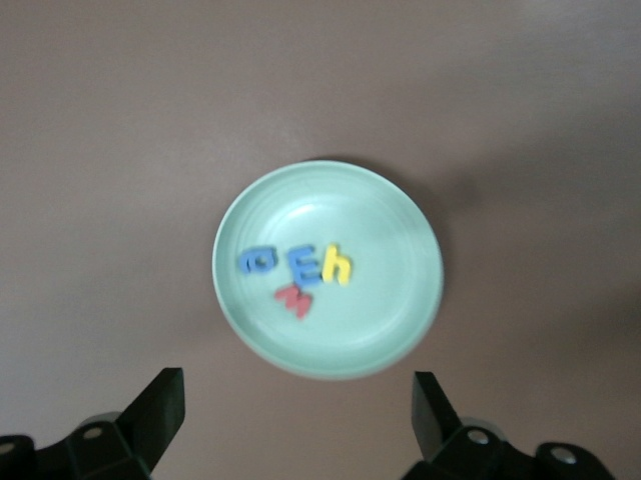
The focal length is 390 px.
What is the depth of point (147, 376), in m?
0.428
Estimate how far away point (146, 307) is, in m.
0.402
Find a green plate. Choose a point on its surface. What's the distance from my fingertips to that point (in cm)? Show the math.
Where the fingertips would meet: pixel (299, 390), depth ≈ 16.4 cm
Green plate: pixel (386, 270), depth ≈ 34.8 cm
Forward = object depth - fingertip depth = 34.8 - 16.4 = 18.4 cm
Right of the fingertips ≈ 6.6 cm
Down from the fingertips ≈ -3.9 cm
Total distance = √(forward² + right² + down²) = √(18.4² + 6.6² + (-3.9)²) = 19.9 cm
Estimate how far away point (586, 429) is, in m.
0.381
